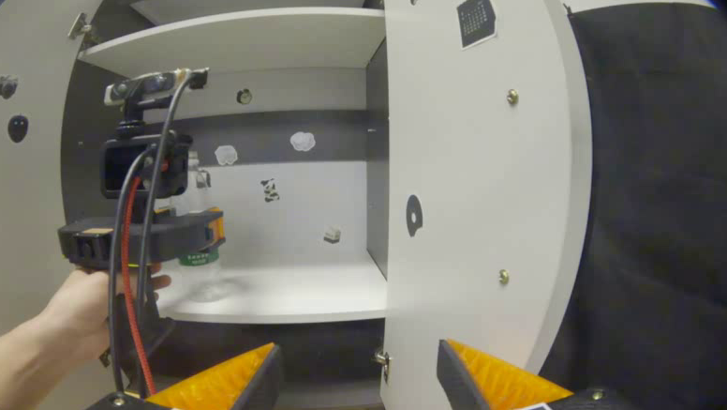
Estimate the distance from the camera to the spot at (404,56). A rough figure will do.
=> 28 cm
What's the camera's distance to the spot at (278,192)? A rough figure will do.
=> 60 cm
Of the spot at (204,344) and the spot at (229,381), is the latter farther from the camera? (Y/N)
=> N
